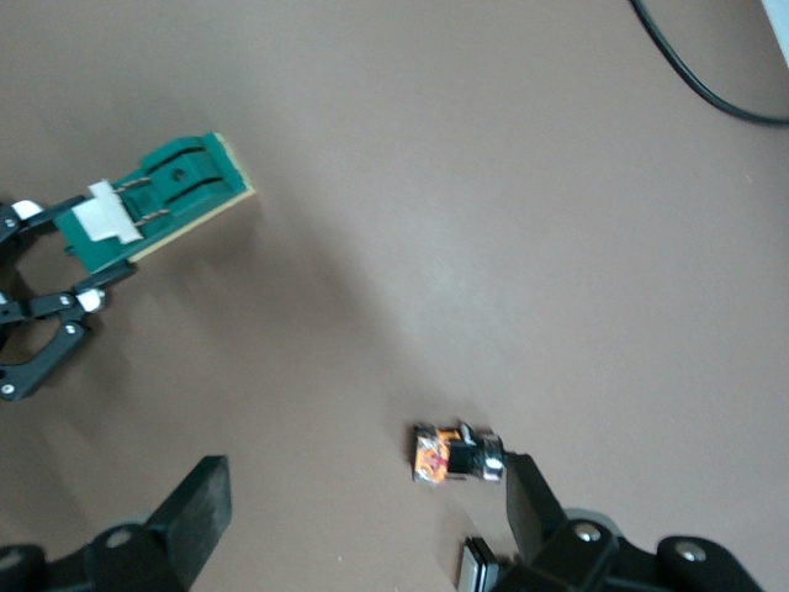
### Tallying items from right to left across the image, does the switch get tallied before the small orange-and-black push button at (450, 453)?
no

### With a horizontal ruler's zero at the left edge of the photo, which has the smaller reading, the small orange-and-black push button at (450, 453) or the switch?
the switch

